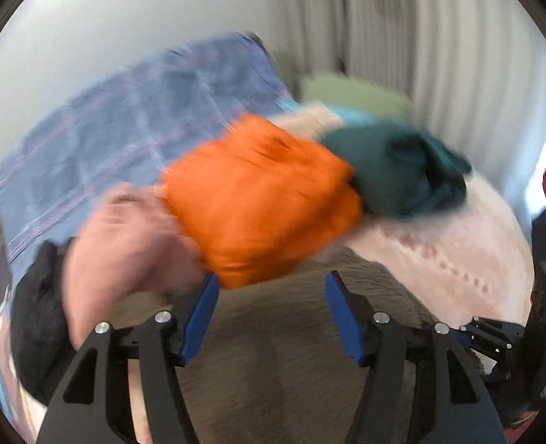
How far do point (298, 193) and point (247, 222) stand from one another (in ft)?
0.225

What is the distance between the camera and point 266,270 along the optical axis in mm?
249

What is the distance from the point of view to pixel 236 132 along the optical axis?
38.9 centimetres

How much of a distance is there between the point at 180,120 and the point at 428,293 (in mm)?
914

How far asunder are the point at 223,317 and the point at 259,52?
115.6 centimetres

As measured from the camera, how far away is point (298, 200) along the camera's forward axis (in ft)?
0.829

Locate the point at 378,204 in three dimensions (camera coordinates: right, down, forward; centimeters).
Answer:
(14.3, -2.4, 27.7)

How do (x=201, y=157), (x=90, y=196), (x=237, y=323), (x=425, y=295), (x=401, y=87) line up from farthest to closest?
1. (x=401, y=87)
2. (x=90, y=196)
3. (x=201, y=157)
4. (x=425, y=295)
5. (x=237, y=323)

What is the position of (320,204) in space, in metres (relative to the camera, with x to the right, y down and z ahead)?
(0.057, -0.021, 0.263)

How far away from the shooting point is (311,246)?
0.270 metres

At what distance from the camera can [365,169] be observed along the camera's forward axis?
276 millimetres

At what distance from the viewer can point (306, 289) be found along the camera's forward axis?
0.529 feet

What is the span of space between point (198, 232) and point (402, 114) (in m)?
0.837

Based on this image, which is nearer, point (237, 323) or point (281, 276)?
point (237, 323)

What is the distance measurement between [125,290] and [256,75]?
1018mm

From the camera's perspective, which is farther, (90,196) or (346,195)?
(90,196)

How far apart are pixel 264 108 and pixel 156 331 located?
0.994 meters

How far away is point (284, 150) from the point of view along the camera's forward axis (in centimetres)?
29.6

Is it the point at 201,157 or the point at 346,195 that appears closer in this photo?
the point at 346,195

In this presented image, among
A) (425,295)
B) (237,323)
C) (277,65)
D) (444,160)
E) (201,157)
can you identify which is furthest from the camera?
(277,65)

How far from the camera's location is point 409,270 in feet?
0.817

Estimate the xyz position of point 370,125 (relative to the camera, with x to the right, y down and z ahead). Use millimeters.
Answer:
(157, -154, 306)

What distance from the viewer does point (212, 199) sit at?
0.288m
